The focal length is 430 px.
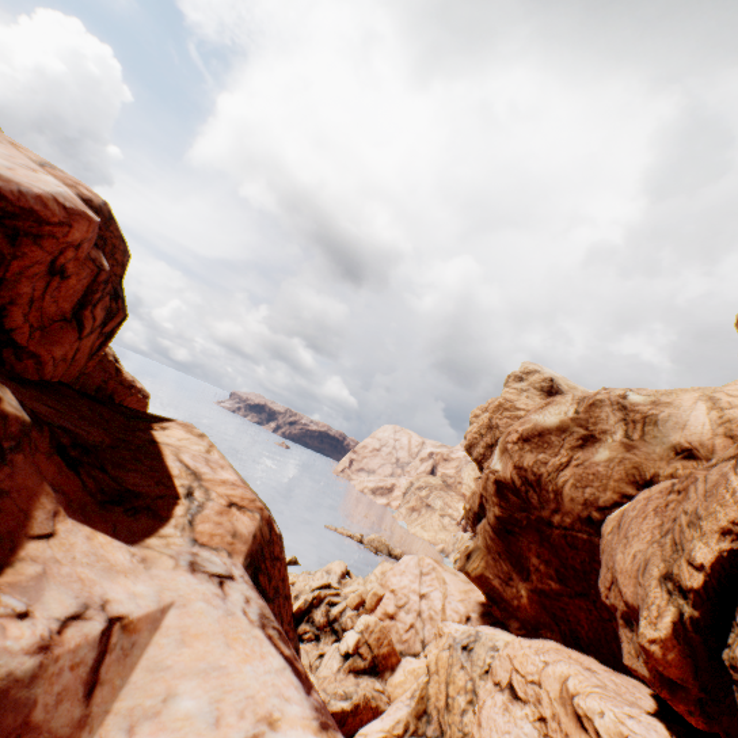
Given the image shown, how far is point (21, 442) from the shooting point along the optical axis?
8.62m

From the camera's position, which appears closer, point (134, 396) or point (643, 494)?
point (643, 494)

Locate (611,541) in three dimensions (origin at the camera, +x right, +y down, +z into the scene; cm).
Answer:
(1032, 737, 1974)

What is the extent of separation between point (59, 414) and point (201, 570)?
230 inches

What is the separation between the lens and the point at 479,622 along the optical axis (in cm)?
3354

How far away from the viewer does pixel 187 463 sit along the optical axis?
46.1ft

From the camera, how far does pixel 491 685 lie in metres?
26.0

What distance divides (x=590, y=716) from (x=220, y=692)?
16.8 meters

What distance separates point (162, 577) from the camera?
9417 mm

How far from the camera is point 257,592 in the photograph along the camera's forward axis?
11.0 m

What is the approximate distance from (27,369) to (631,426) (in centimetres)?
2578

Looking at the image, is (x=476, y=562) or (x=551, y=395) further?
(x=551, y=395)

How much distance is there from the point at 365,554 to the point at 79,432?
238ft

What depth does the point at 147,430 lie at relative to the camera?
15.1m

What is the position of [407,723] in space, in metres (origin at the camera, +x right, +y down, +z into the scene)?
(2.31, 22.24, 28.78)

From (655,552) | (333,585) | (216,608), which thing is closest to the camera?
(216,608)

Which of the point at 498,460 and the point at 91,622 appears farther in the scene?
the point at 498,460

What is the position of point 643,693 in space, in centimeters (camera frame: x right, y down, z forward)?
(1219, 1447, 2102)

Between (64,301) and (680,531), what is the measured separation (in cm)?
2183

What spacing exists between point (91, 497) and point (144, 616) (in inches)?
132

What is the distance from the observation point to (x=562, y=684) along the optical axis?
2057cm

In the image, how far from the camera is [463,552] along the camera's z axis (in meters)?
32.9

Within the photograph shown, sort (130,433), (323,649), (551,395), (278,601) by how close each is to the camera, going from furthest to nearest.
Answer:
(551,395) → (323,649) → (130,433) → (278,601)
